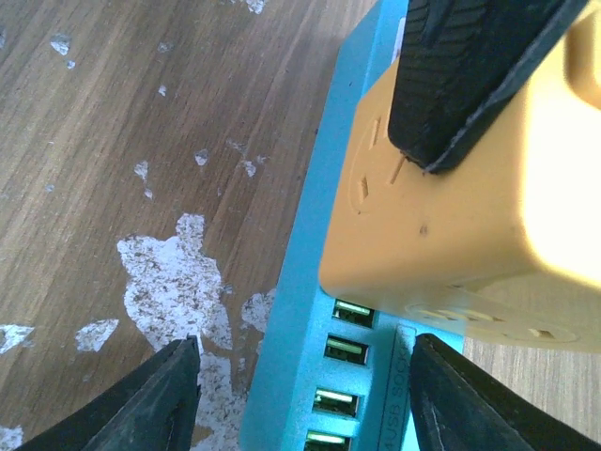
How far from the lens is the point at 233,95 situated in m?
0.125

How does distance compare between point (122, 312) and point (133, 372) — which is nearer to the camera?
point (133, 372)

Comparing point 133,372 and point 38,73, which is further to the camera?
point 38,73

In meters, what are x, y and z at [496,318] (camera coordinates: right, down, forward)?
(0.038, 0.017, 0.071)

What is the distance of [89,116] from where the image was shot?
4.18 inches

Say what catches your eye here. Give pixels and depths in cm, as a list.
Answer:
- plug (452, 225): 5.0 cm
- blue socket strip (310, 310): 9.0 cm

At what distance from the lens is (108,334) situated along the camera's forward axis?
9.8 cm

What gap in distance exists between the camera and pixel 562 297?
4.8 centimetres

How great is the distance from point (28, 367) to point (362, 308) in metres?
0.084

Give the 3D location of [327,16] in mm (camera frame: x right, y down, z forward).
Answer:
(11, -86, 149)

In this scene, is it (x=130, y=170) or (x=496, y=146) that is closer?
(x=496, y=146)

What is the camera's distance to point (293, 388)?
85 millimetres

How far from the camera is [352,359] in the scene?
0.301ft

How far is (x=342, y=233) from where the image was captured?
0.274ft

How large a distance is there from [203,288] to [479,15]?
0.094m

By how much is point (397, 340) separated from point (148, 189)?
8.2 cm

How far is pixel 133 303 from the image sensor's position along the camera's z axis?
0.333 ft
